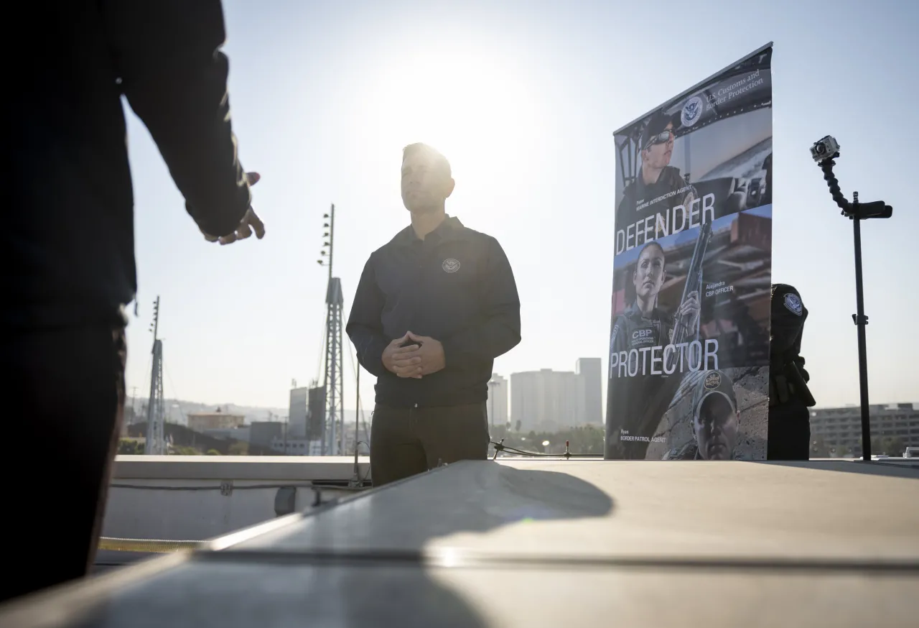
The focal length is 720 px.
the man in dark jacket @ (432, 328) depth ... 2.23m.
the spot at (12, 197) / the spot at (83, 372) distance ... 0.28m.
the spot at (161, 24) camera depth ... 1.19m.
the dark trousers @ (425, 439) observed depth ... 2.14m.
Euclidean the man in dark jacket @ (432, 328)–the dark trousers @ (425, 439) ... 0.34m.
depth reading for the spot at (12, 197) ... 1.08m.
camera range to the spot at (83, 372) ... 1.12m.
lens-to-spot at (123, 514) distance ... 3.12m.
